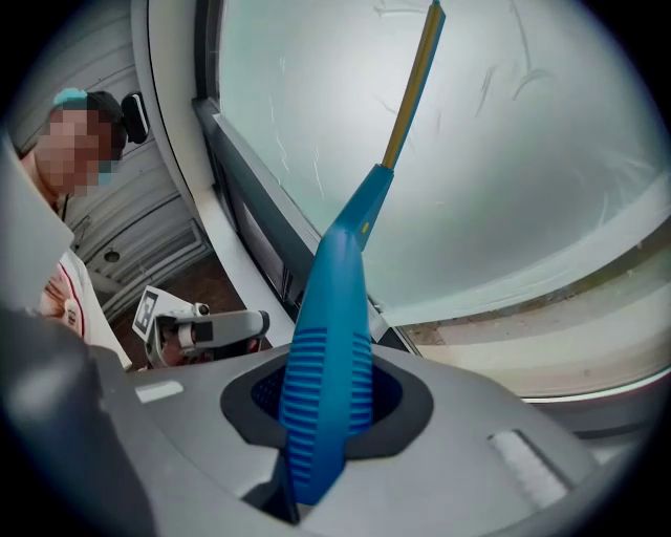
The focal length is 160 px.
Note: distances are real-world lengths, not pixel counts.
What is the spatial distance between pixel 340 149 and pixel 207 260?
2.717m

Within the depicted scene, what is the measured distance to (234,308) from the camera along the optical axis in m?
2.010

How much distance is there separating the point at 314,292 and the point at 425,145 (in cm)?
21.4

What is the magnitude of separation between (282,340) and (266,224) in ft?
3.322

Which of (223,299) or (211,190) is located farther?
(223,299)

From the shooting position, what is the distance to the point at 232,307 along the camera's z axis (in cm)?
200.6

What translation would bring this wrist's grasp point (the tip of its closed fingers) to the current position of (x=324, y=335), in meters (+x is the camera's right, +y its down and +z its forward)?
(0.003, -0.020, -0.036)

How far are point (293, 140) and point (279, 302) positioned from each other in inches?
45.74

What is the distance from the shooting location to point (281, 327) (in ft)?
3.863

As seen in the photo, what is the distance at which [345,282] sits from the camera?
0.088m

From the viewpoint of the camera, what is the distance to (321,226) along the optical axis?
42.3 centimetres

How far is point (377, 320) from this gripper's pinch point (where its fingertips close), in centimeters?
34.9

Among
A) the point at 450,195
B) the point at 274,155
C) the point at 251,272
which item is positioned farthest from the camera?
the point at 251,272

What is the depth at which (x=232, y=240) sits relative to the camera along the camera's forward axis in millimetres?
1277

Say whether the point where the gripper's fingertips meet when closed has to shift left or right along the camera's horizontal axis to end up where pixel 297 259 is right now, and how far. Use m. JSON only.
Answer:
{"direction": "left", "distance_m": 0.090}

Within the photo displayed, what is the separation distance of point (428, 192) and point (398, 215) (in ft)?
0.200

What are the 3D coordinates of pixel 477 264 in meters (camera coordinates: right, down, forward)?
(0.200, 0.000, 0.175)

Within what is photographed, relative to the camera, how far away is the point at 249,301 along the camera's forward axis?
1.159m

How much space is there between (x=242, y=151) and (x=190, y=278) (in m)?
2.381

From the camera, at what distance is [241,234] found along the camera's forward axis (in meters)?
1.263

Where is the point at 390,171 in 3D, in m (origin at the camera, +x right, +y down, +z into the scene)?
(0.048, -0.078, 0.118)

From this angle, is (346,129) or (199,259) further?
(199,259)

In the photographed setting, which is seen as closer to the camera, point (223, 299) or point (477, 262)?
point (477, 262)

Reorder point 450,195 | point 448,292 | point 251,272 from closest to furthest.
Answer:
point 450,195
point 448,292
point 251,272

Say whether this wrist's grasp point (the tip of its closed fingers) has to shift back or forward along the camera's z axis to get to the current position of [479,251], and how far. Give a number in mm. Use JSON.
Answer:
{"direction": "forward", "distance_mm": 59}

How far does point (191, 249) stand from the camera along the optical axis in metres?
1.691

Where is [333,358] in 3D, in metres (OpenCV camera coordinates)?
(0.000, 0.041, 0.064)
